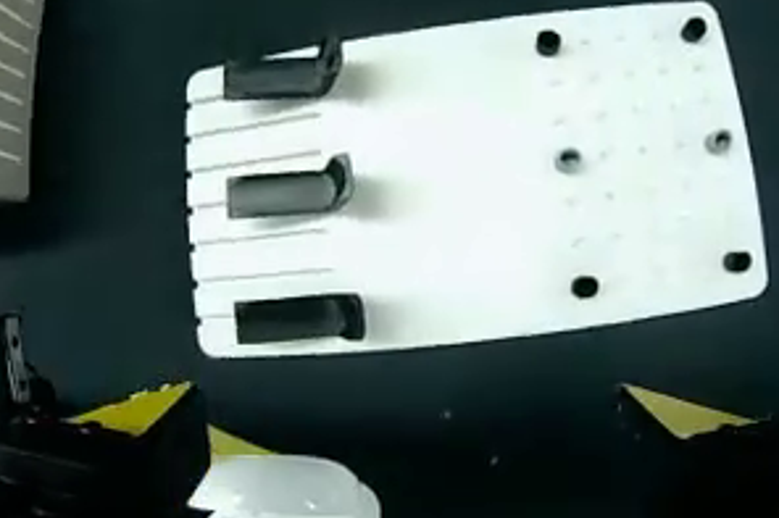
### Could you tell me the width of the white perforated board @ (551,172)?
15.7 cm

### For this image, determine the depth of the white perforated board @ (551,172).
26.2 cm

